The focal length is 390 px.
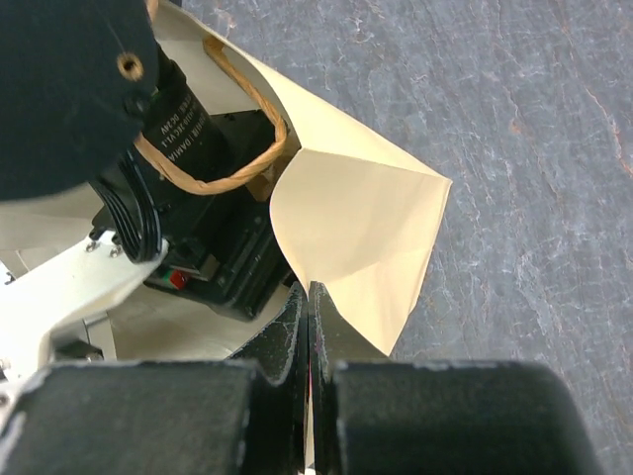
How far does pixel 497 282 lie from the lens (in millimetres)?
462

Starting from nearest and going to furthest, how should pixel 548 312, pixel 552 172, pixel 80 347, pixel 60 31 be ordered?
pixel 60 31 < pixel 80 347 < pixel 548 312 < pixel 552 172

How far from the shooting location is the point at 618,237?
0.49 m

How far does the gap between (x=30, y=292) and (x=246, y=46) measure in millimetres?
424

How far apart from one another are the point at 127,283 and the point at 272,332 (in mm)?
80

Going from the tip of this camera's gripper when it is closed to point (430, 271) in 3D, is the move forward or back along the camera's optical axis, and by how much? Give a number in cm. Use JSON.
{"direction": "forward", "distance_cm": 30.6}

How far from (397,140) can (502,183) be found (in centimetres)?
14.6

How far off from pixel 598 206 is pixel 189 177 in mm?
543

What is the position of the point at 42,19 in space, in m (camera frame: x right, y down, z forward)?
(-0.046, -0.037, 0.064)

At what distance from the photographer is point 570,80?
528 mm

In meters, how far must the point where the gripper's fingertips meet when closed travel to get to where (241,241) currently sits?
0.04

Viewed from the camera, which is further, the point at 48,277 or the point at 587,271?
the point at 587,271

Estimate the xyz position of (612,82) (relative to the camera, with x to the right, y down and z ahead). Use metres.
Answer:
(0.417, -0.218, 0.536)

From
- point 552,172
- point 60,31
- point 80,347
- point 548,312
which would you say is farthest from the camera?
point 552,172

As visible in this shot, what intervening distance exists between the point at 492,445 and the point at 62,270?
167 mm

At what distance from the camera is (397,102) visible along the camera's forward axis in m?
0.49

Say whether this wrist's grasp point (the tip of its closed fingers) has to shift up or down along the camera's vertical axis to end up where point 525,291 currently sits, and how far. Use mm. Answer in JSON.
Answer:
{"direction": "down", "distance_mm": 44}

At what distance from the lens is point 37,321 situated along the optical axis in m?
0.14

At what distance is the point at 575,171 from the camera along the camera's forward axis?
503mm

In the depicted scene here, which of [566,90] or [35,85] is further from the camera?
[566,90]

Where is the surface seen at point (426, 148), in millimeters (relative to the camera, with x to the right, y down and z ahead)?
(140, -112, 483)

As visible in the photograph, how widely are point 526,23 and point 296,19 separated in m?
0.33

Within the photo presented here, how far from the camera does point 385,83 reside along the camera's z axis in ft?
1.62

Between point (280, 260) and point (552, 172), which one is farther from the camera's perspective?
point (552, 172)

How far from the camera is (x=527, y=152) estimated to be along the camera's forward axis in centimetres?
49.9

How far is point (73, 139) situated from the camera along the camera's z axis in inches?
2.89

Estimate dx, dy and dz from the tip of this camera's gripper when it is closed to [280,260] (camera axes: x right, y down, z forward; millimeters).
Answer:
(-13, -11, 15)
